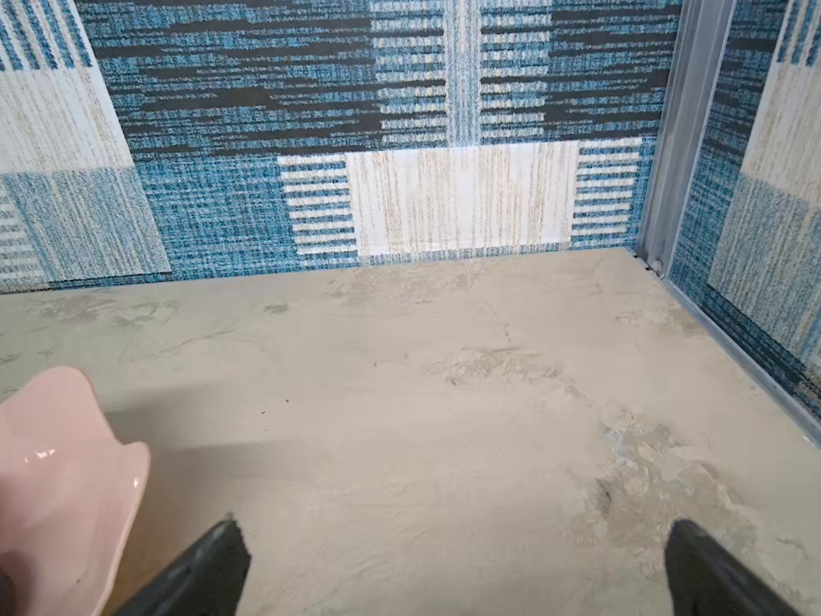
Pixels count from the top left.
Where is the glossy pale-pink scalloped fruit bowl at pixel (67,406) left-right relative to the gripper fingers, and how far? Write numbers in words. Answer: left: twenty centimetres
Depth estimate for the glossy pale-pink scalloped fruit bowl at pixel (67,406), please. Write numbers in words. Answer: twenty-two centimetres
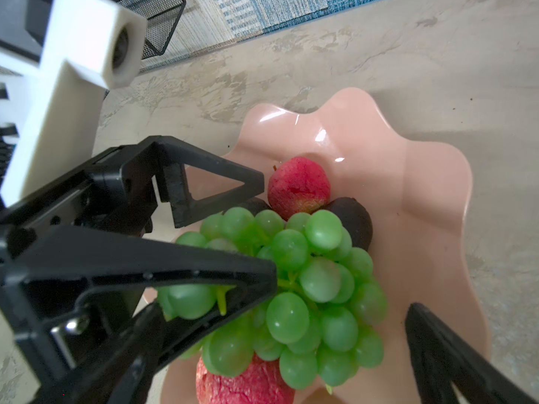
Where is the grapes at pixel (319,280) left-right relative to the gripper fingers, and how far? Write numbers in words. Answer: right: two centimetres
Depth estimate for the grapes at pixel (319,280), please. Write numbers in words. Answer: twelve centimetres
